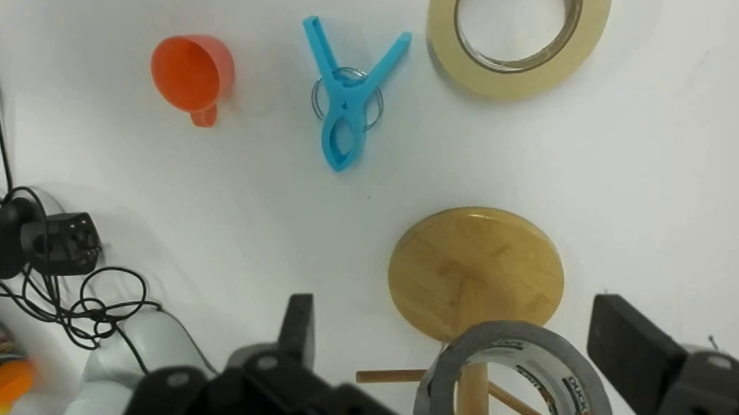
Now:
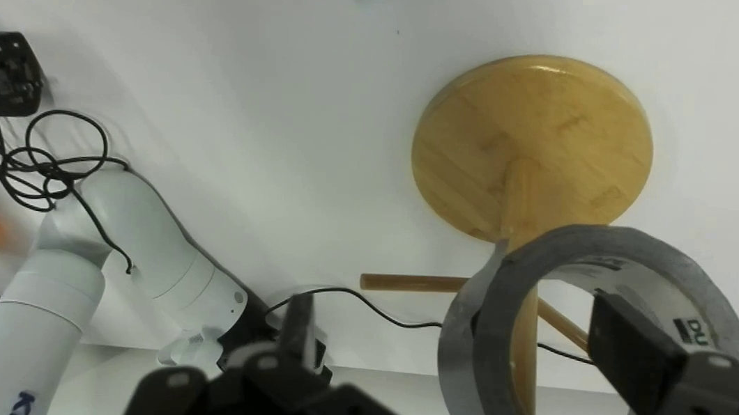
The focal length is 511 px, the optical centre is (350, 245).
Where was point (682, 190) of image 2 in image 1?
[593, 293]
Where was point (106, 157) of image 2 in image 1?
[144, 300]
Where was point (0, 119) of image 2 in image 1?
[59, 277]
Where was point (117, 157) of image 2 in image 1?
[152, 300]
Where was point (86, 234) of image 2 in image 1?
[126, 366]
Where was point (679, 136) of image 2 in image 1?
[579, 254]
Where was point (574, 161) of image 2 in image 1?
[508, 278]
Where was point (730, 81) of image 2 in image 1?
[601, 216]
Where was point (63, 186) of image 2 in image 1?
[109, 327]
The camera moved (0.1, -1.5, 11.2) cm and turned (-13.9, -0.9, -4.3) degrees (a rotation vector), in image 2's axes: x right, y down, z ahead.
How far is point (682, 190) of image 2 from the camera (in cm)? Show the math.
Same point in image 1: (593, 293)
Lens distortion: small
With the camera's turn undone = (593, 293) rotated by (13.9, 0.9, 4.3) degrees = (604, 187)
Disparity in x = 604 − 682 = -78 px
Pixels from centre = 604 − 350 = 254 px
Depth = (focal length × move right − pixels from centre × move ahead) / disparity = (511 × 0.1 − 254 × 11.2) / (-78) = (51.1 − 2844.8) / (-78) = -2793.7 / (-78) = 35.8 cm
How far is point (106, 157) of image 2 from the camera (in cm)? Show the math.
Same point in image 1: (144, 300)
Lens distortion: small
With the camera's turn undone = (144, 300) rotated by (13.9, 0.9, 4.3) degrees = (153, 160)
Disparity in x = 153 − 106 = 47 px
Pixels from centre = 153 − 350 = -197 px
Depth = (focal length × move right − pixels from centre × move ahead) / disparity = (511 × 0.1 − (-197) × 11.2) / 47 = (51.1 − (-2206.4)) / 47 = 2257.5 / 47 = 48.0 cm
